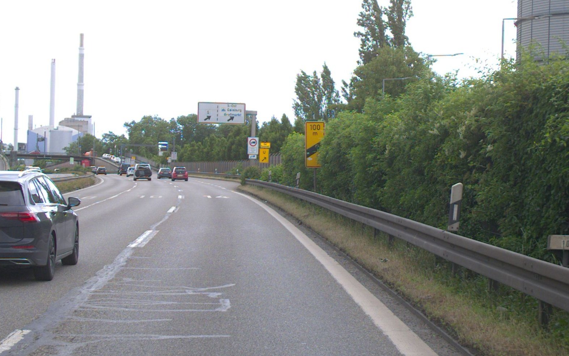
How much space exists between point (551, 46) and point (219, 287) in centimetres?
532

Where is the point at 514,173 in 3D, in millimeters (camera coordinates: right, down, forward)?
(2680, -57, 14521)

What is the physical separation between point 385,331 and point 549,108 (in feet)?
10.6

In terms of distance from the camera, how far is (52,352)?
10138 mm

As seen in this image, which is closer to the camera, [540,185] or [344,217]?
[540,185]

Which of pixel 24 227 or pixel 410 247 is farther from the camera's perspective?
pixel 410 247

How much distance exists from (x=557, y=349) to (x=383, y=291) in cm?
657

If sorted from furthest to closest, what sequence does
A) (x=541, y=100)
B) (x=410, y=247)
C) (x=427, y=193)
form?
(x=427, y=193) > (x=410, y=247) > (x=541, y=100)

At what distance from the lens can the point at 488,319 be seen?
36.2ft

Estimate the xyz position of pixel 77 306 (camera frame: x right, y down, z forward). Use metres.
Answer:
(-2.27, 1.39, 13.56)

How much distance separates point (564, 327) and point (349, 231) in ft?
54.1

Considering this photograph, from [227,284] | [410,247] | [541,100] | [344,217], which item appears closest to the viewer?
[541,100]

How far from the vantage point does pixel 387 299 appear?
1471 cm

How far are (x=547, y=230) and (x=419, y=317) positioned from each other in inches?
63.8

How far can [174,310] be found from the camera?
44.0ft

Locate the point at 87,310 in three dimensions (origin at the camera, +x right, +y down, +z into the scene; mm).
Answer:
(-2093, 1395, 13160)

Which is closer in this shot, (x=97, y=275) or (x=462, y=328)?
(x=462, y=328)

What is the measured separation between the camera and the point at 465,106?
704 inches

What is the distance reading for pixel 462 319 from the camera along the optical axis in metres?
11.3

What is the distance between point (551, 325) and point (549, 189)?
3180 millimetres

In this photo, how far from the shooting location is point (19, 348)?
33.9 feet

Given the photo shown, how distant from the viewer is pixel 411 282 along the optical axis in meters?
15.0

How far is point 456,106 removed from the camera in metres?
18.9
